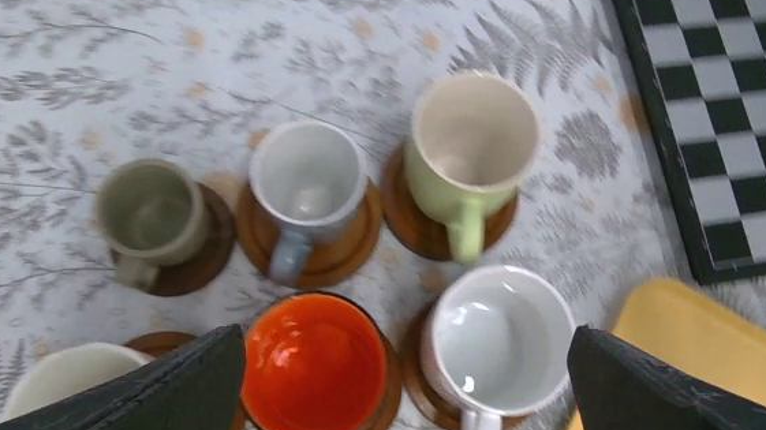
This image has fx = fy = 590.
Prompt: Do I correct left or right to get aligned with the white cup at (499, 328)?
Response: Right.

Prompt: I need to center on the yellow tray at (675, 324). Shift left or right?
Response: Right.

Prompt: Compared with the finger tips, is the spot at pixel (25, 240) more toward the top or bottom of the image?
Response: Top.

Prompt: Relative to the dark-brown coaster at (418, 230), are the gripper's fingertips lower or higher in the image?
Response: Lower.

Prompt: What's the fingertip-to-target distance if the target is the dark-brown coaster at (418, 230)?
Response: 30.1 cm.

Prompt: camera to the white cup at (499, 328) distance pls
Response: 43.9 cm.

